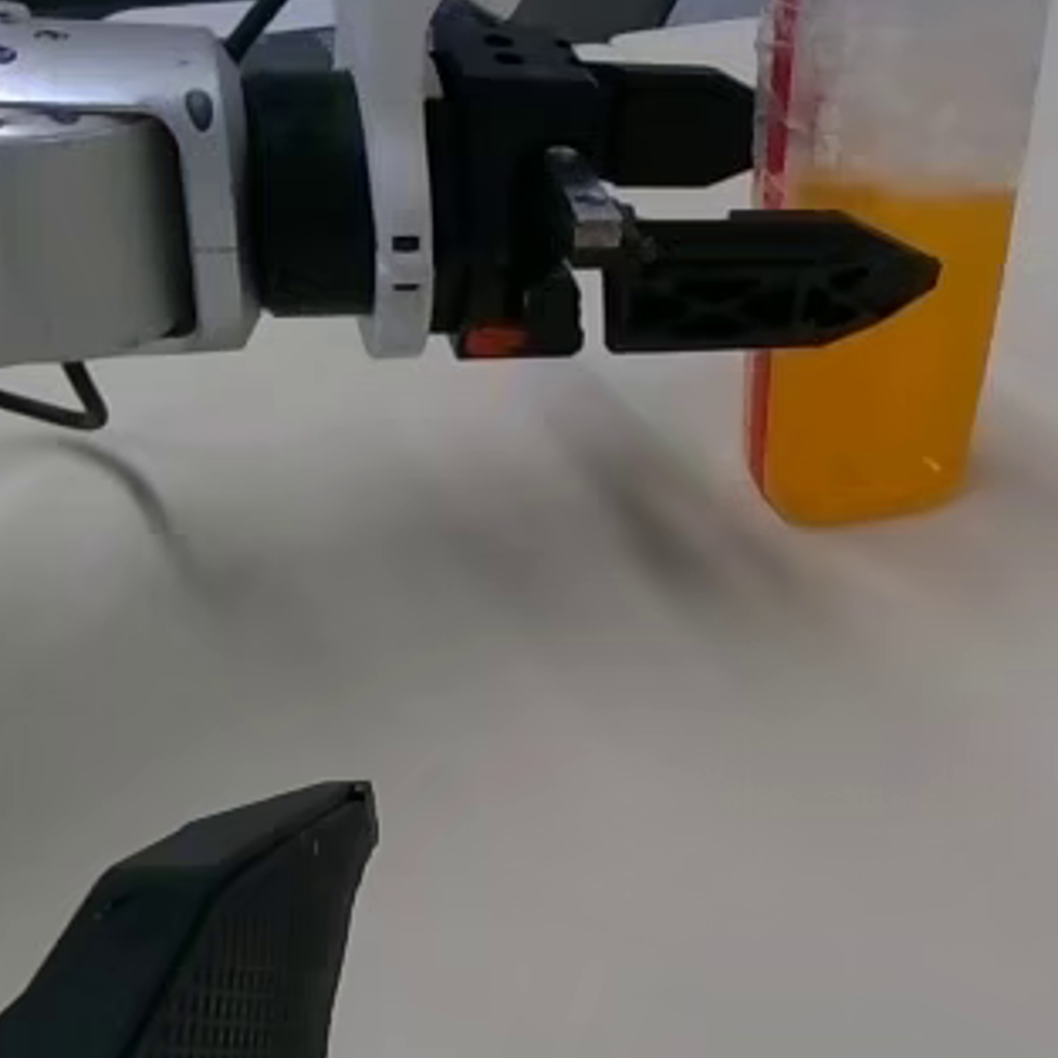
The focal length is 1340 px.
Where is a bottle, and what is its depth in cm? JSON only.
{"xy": [904, 18], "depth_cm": 25.9}
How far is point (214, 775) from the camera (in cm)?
26.8
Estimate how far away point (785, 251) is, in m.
0.264
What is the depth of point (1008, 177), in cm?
28.6
